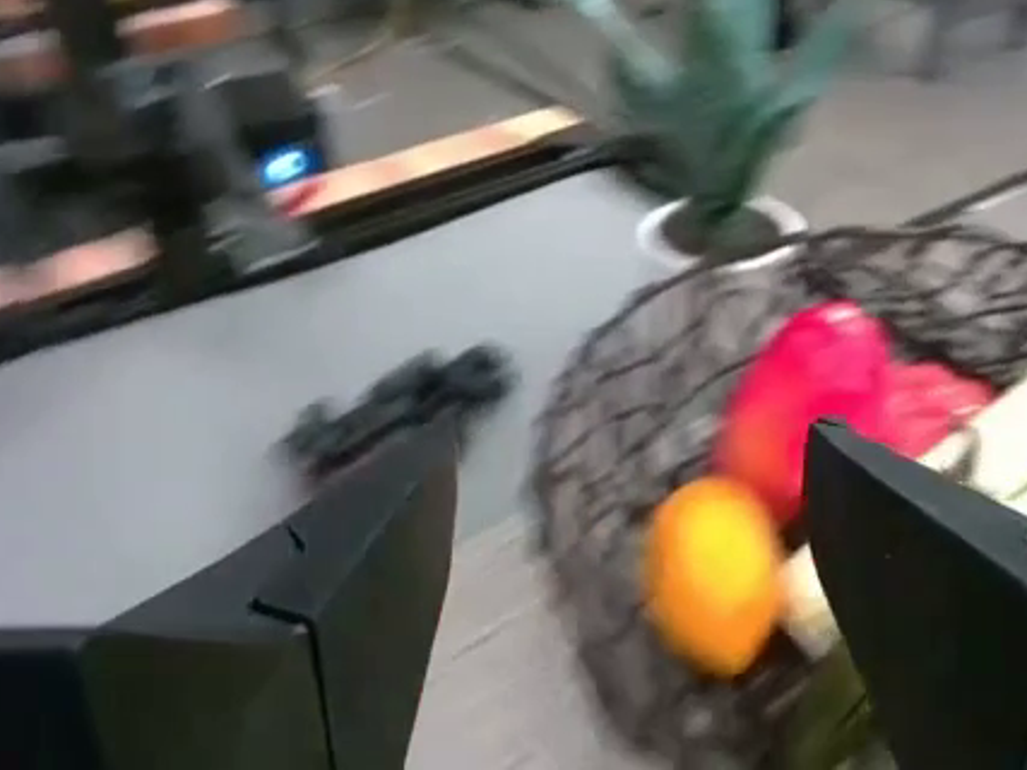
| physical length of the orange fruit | 7.6 cm |
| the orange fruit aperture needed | 5.4 cm |
